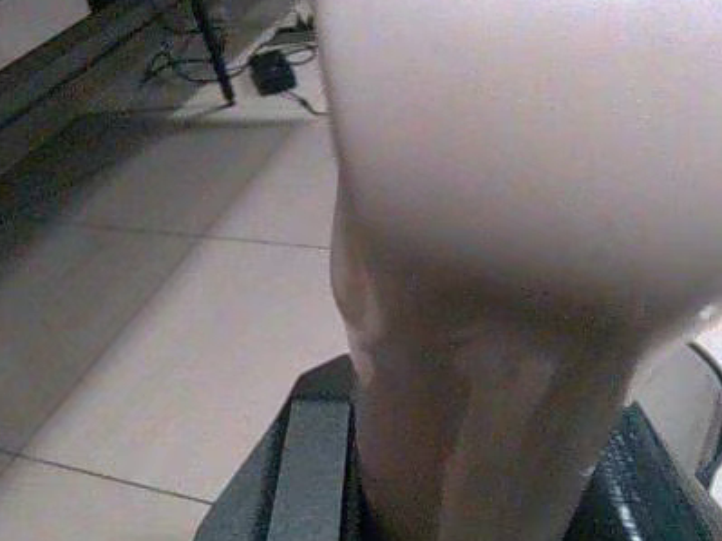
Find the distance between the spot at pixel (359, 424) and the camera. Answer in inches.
It's about 2.6 in away.
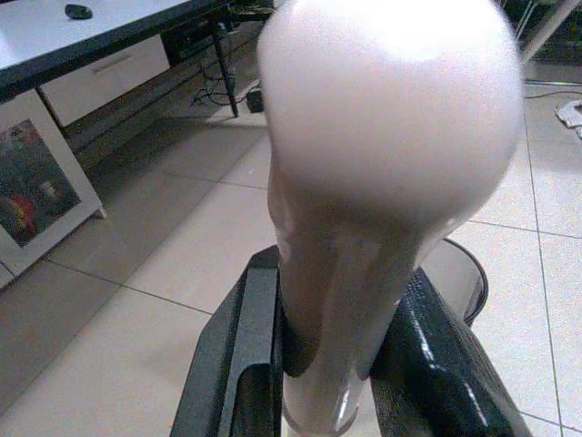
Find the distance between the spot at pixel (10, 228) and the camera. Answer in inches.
It's about 39.5 in away.
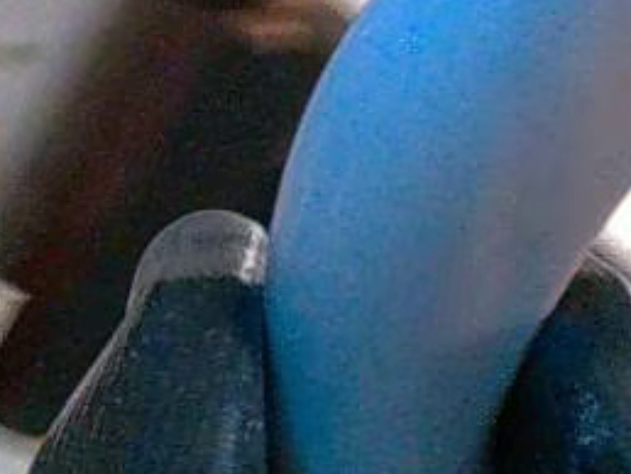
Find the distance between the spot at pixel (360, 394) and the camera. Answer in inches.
It's about 2.8 in away.
